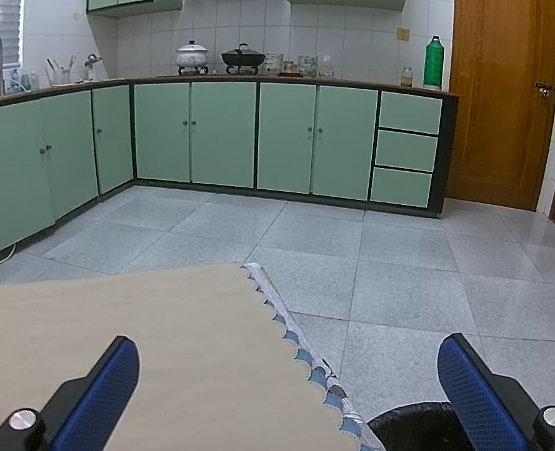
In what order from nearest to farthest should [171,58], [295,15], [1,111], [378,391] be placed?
[378,391], [1,111], [295,15], [171,58]

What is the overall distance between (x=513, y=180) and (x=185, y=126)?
2415 millimetres

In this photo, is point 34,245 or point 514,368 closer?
point 514,368

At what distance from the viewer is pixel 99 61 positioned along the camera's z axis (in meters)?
2.62

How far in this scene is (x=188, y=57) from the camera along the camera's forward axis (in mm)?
2438

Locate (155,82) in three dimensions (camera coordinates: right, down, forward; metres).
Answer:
(-0.824, -0.966, 2.363)

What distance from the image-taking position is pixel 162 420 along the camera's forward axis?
0.33 metres

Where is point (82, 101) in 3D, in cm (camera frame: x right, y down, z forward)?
(-115.3, -72.9, 195.7)

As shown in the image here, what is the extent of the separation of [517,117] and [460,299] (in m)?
1.74

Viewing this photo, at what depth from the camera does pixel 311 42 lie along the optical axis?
2506 mm

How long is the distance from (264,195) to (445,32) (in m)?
1.73

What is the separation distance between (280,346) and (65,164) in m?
1.98

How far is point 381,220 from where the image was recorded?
7.117 feet

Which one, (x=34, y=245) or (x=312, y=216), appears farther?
(x=312, y=216)

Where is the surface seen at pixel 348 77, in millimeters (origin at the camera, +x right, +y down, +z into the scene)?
(498, -1049, 2537)

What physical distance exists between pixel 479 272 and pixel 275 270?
96.2 centimetres

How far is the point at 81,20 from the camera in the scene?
92.26 inches

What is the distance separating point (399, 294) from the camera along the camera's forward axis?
1.46m

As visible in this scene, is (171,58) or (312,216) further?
(171,58)

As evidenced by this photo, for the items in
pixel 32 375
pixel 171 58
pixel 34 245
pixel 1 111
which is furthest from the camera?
pixel 171 58

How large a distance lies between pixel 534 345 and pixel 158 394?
1.32 m

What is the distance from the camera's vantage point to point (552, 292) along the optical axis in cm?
143.8

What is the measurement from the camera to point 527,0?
1.98 m
